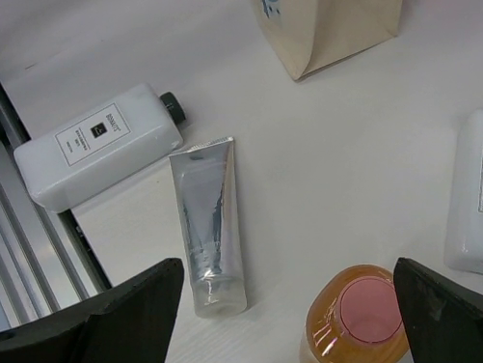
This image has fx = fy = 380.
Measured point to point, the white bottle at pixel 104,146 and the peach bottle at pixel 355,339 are 34.5 centimetres apart.
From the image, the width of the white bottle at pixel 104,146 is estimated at 8.0 centimetres.
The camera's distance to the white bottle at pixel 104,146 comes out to 39.2 centimetres.
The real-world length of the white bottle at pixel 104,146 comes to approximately 17.6 centimetres.
